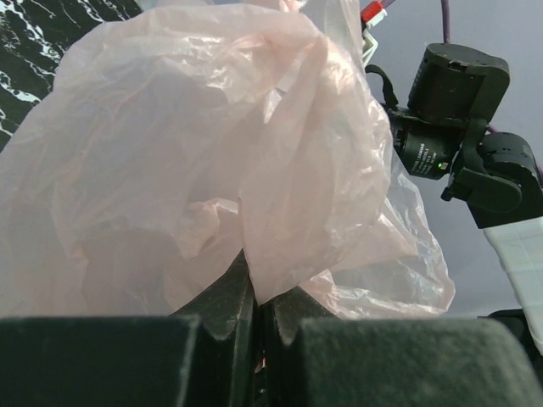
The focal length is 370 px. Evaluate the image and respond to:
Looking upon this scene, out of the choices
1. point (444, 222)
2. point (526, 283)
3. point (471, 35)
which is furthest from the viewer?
point (444, 222)

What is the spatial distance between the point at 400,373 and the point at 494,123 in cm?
65.8

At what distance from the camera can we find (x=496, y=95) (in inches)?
12.04

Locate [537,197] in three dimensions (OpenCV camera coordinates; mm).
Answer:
(230, -5, 318)

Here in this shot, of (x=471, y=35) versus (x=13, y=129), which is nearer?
(x=13, y=129)

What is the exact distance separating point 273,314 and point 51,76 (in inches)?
23.98

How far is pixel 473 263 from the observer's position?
72.1 centimetres

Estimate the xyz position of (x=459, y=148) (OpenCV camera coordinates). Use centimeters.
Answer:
(17.4, -5.1, 34.2)

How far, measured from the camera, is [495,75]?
0.296 meters

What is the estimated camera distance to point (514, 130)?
56.8cm

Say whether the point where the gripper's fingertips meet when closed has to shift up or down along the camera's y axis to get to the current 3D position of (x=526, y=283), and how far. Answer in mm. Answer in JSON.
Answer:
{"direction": "down", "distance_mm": 62}

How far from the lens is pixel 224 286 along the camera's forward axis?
9.8 centimetres

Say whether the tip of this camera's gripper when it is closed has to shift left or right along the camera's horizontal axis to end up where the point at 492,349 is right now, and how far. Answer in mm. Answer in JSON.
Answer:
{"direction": "right", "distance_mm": 25}

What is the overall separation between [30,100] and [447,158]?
1.778ft

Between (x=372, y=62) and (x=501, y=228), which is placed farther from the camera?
(x=372, y=62)

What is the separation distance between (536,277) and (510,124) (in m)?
0.299

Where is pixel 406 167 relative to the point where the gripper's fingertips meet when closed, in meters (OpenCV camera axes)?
(0.134, -0.054, 0.203)

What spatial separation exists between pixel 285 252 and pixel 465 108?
291mm

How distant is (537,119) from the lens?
547 millimetres

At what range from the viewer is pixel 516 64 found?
0.529 m

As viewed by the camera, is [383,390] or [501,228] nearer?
[383,390]

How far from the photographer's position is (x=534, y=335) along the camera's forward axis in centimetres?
40.0

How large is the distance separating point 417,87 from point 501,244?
175 mm

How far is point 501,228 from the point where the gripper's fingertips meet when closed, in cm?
29.9

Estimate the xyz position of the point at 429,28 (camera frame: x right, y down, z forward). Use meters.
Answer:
(0.242, -0.268, 0.563)

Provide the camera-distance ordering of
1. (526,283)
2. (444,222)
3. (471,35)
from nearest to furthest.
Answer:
1. (526,283)
2. (471,35)
3. (444,222)

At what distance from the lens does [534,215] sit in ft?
1.081
